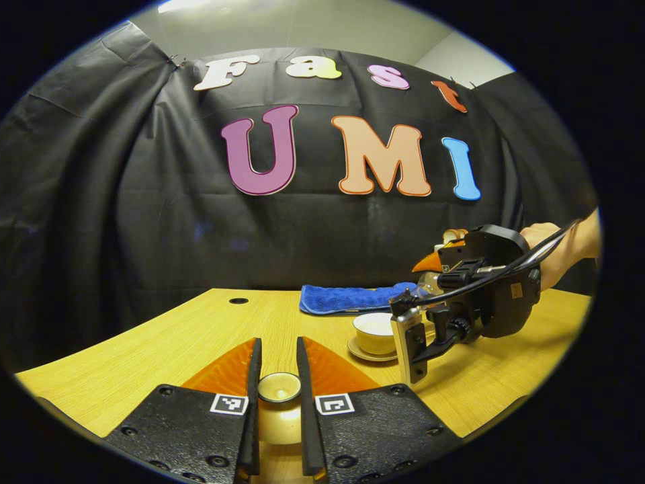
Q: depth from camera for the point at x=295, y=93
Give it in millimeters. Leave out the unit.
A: 604
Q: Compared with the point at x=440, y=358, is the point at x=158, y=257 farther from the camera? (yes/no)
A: Yes.
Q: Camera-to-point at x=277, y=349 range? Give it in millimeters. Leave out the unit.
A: 279
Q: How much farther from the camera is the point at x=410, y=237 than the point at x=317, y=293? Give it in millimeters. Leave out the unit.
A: 121
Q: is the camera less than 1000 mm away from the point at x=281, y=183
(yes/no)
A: Yes.
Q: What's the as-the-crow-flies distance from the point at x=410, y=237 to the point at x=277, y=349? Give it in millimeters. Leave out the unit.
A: 556
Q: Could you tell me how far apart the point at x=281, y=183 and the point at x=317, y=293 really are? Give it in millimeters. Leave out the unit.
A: 354
